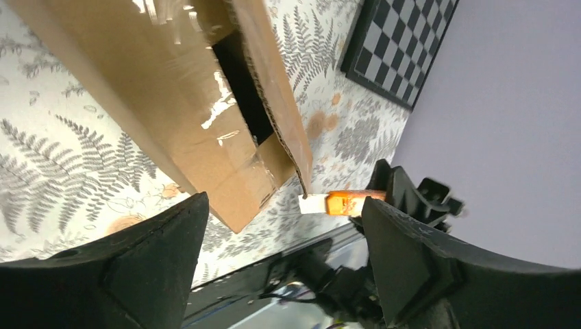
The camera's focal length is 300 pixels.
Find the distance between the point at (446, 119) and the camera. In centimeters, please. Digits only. 69.3
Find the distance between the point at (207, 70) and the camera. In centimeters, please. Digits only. 15.0
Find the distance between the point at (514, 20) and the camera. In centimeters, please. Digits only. 59.8
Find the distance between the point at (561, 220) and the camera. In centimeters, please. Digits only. 57.5
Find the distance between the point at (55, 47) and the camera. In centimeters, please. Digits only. 18.2
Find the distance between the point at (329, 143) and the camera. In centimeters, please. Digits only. 50.6
